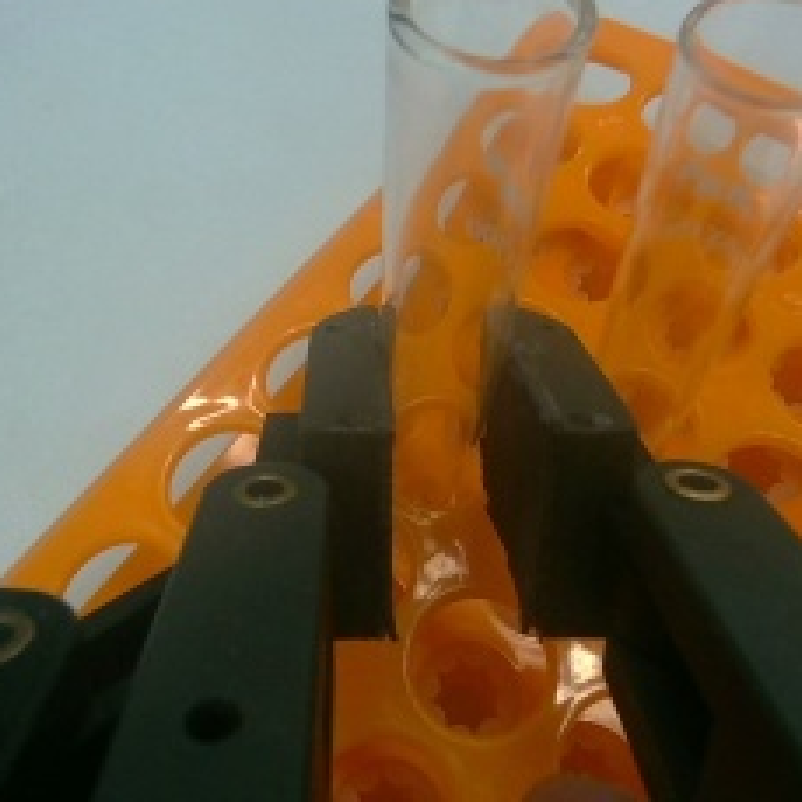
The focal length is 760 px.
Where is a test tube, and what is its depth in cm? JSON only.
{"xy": [772, 145], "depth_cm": 6.4}
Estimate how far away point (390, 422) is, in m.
0.08
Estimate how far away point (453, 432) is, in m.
0.09
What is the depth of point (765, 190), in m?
0.07
